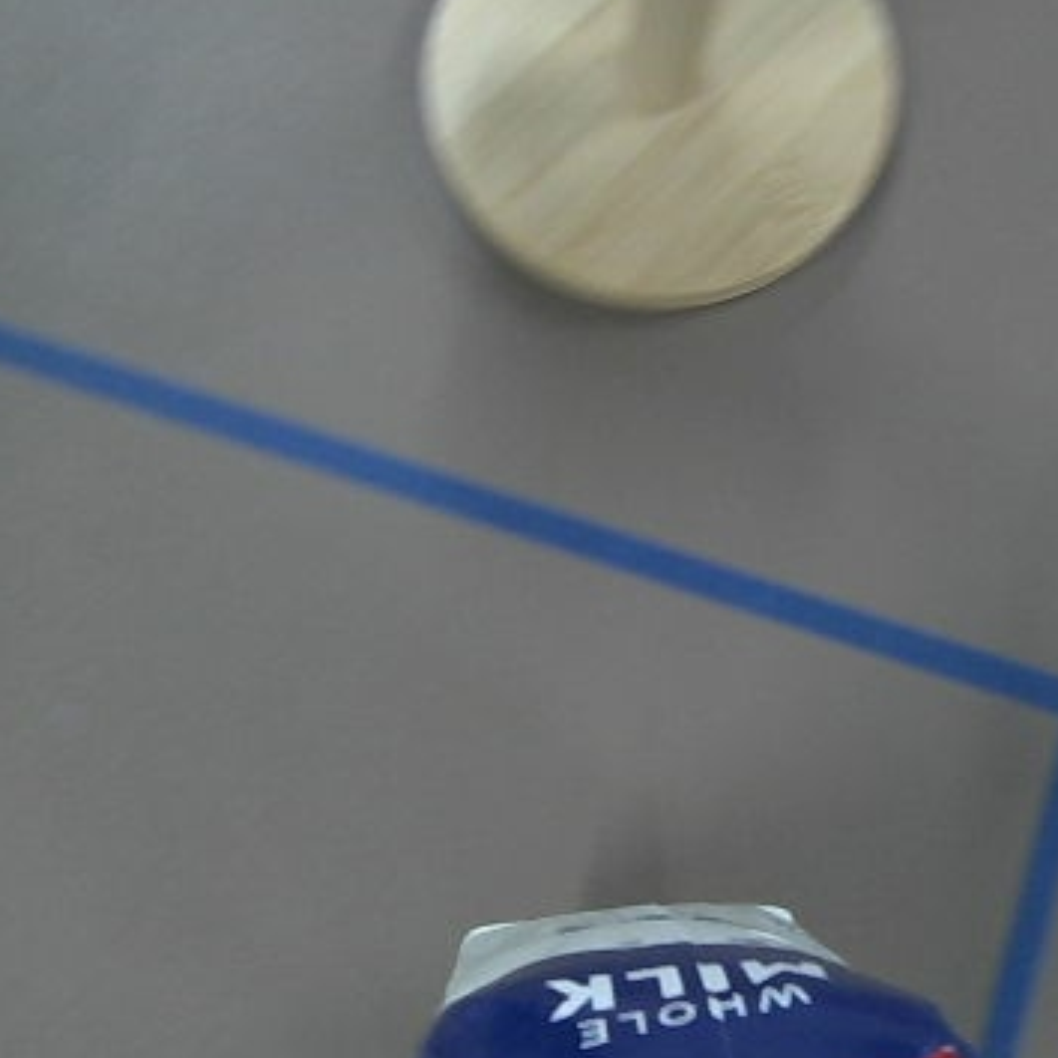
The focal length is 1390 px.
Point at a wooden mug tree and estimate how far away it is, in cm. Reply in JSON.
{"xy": [667, 73], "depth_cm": 36.2}
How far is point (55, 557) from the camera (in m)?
0.36
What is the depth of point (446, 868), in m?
0.35
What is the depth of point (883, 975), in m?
0.35
